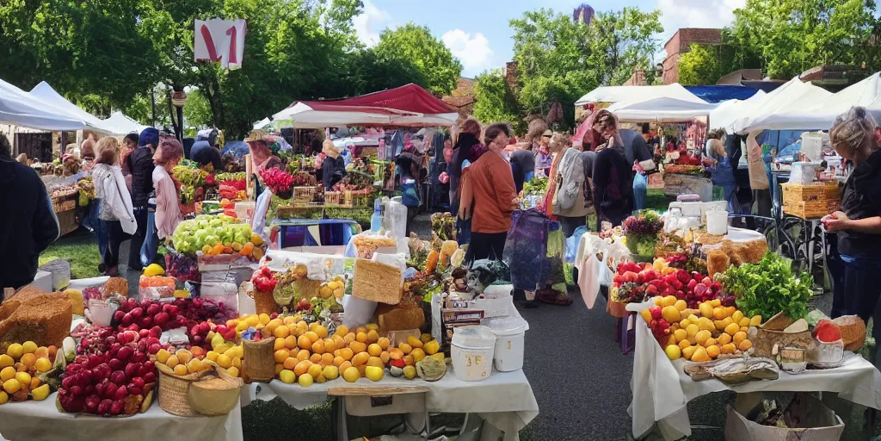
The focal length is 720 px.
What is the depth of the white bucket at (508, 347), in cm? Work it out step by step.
Endpoints: (506, 316), (506, 372)
Physical span ≈ 26.0 cm
Apparent span = 372 − 316 = 56 px
Depth = focal length × physical span ÷ apparent span = 720 × 26.0 ÷ 56 = 334.3 cm
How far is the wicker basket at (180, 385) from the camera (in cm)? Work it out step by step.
Endpoints: (156, 369), (212, 369)
Physical span ≈ 23.2 cm
Apparent span = 212 − 156 = 56 px
Depth = focal length × physical span ÷ apparent span = 720 × 23.2 ÷ 56 = 298.3 cm
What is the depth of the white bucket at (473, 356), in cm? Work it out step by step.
Endpoints: (473, 325), (473, 381)
Physical span ≈ 25.5 cm
Apparent span = 381 − 325 = 56 px
Depth = focal length × physical span ÷ apparent span = 720 × 25.5 ÷ 56 = 327.9 cm
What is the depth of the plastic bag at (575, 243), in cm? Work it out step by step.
Endpoints: (582, 225), (567, 262)
Physical span ≈ 41.0 cm
Apparent span = √((582 − 567)² + (262 − 225)²) = 40 px
Depth = focal length × physical span ÷ apparent span = 720 × 41.0 ÷ 40 = 738.0 cm
